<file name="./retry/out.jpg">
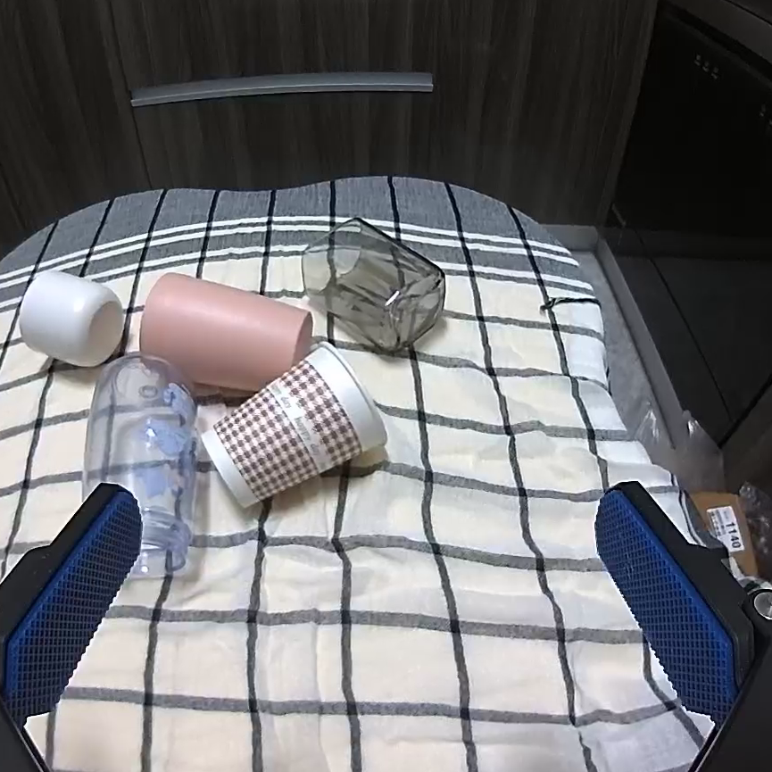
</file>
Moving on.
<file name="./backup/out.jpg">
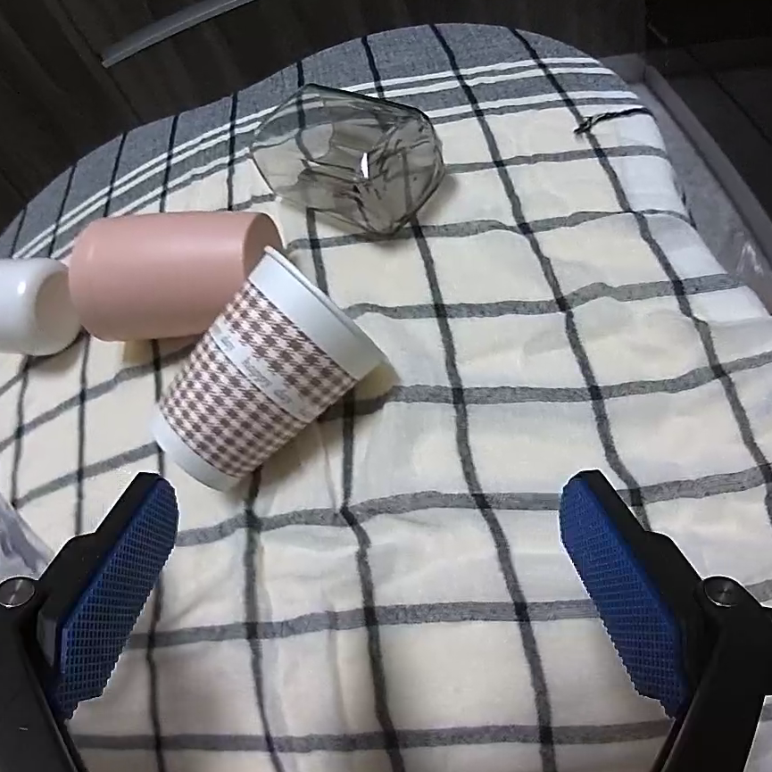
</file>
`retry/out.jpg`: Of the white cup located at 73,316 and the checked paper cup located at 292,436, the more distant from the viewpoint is the white cup.
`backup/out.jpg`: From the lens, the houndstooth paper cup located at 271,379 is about 21 centimetres away.
